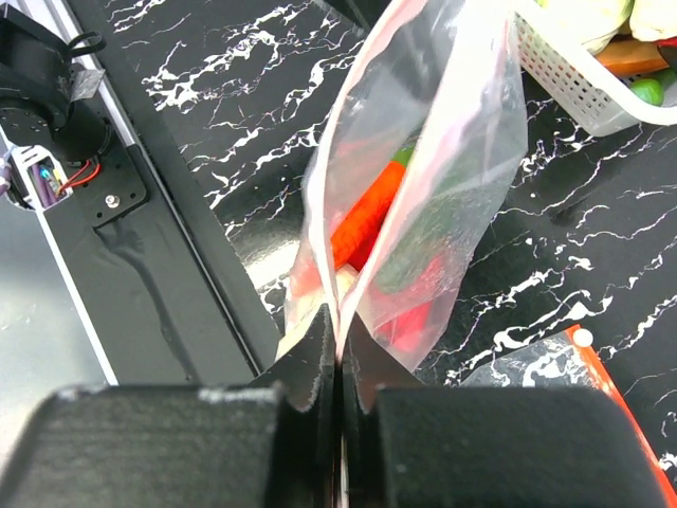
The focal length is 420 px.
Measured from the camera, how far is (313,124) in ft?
1.48

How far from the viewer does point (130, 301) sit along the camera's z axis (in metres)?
0.42

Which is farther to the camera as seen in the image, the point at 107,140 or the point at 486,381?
the point at 107,140

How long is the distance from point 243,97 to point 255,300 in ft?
0.75

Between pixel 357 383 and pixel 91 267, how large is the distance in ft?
1.44

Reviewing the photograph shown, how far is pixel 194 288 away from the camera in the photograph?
0.42 m

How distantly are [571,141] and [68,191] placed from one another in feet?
1.78

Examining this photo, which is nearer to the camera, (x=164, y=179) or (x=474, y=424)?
(x=474, y=424)

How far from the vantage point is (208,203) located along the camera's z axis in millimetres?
441

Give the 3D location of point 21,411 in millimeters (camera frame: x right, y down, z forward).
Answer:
(-315, 150, 401)

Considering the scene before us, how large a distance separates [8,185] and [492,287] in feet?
1.75

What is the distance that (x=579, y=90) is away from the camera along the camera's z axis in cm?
37.8

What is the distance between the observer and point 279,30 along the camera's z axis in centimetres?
48.1

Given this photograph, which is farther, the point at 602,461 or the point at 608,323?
the point at 608,323

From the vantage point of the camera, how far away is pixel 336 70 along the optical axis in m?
0.47

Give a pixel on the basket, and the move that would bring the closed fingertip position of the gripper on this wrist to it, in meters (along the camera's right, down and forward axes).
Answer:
(571, 85), offset (0.216, -0.181, 0.234)

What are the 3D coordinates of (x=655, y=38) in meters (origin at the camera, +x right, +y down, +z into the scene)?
(0.251, -0.176, 0.329)

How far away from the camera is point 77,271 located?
16.87 inches
